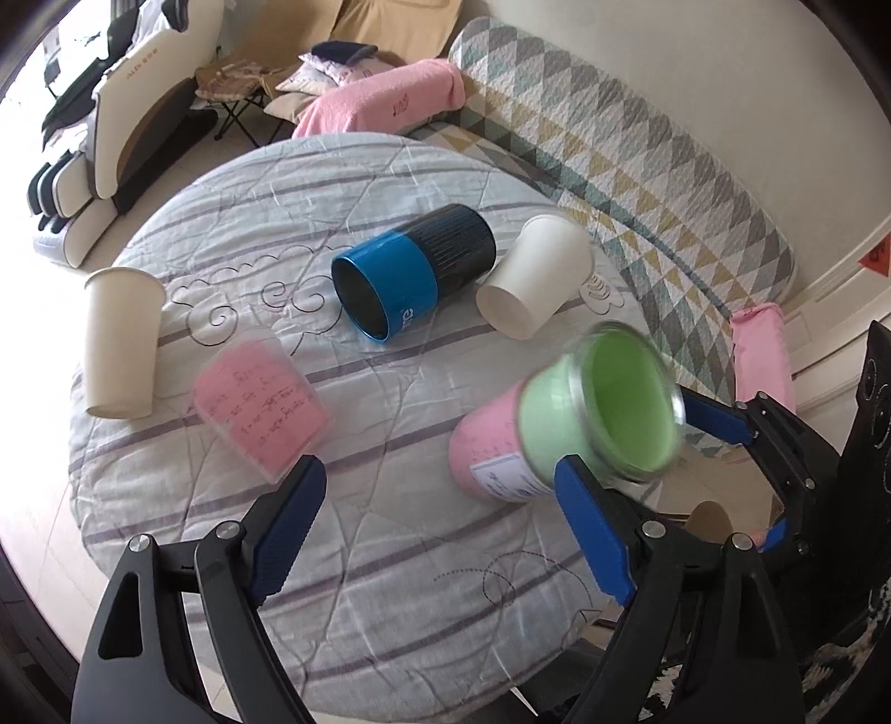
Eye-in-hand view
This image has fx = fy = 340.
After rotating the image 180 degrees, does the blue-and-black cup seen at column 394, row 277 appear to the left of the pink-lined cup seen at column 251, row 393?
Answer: Yes
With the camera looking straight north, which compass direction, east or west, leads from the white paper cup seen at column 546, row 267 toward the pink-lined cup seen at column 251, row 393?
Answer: West
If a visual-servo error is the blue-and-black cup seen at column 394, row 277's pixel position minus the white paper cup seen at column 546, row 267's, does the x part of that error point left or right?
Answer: Left
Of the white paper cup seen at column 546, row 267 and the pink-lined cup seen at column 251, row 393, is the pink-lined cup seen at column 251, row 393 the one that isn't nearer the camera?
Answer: No
